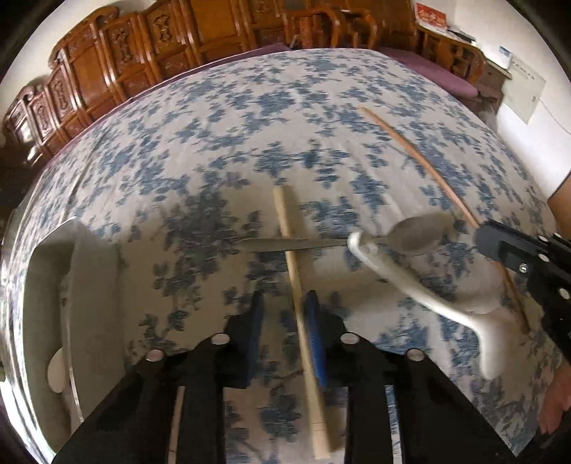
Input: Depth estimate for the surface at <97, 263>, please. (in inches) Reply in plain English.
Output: The camera is 4.8 in from the surface at <97, 263>.
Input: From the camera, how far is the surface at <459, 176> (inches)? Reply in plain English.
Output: 6.5 in from the camera.
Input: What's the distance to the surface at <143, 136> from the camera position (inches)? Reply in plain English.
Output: Somewhere near 9.8 in.
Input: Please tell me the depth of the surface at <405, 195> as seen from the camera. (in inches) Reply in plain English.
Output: It's roughly 6.3 in from the lens.
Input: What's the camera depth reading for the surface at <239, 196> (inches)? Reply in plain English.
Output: It's roughly 6.7 in from the lens.
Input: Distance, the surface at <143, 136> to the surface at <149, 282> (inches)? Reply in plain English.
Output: Best guess: 9.6 in.
